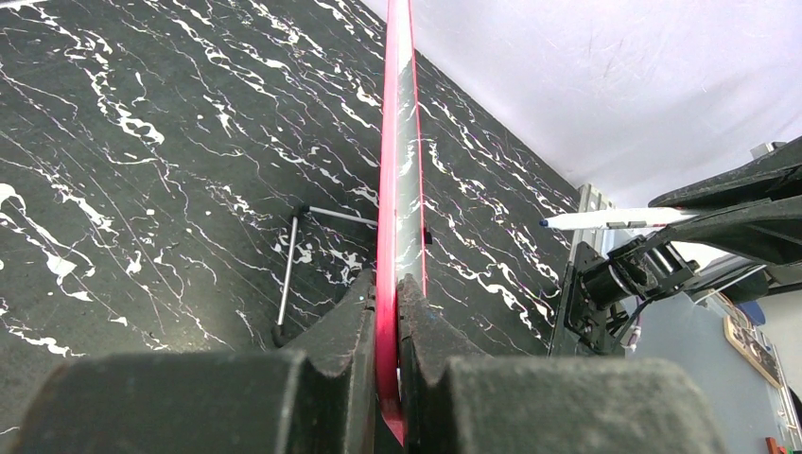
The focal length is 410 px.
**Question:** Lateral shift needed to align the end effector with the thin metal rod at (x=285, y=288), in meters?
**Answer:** That's 0.101 m left.

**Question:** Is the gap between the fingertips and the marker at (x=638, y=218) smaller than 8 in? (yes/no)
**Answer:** yes

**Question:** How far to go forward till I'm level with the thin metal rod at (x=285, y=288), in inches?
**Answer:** Close to 4.9 in.

